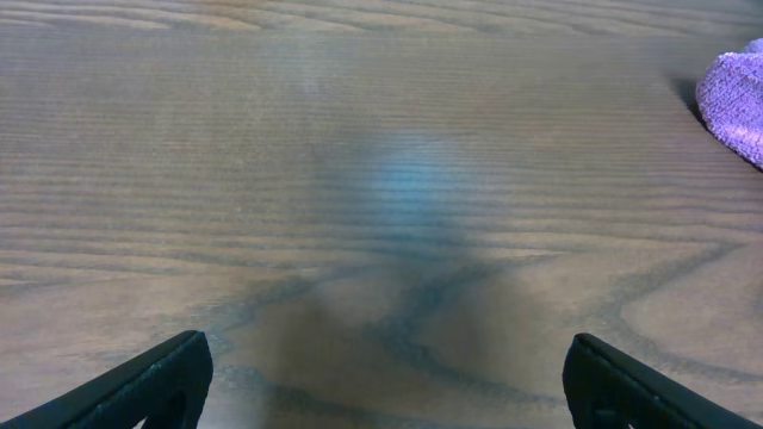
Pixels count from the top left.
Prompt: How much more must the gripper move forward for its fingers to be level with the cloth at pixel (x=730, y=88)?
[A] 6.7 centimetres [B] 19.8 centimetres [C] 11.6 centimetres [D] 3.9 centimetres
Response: [B] 19.8 centimetres

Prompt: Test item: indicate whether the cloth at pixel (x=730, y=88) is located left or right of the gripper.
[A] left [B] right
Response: [B] right

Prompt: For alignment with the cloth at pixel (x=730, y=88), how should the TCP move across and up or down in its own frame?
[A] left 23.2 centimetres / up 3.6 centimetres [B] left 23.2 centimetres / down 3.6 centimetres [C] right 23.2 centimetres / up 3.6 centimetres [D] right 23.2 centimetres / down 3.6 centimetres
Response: [C] right 23.2 centimetres / up 3.6 centimetres

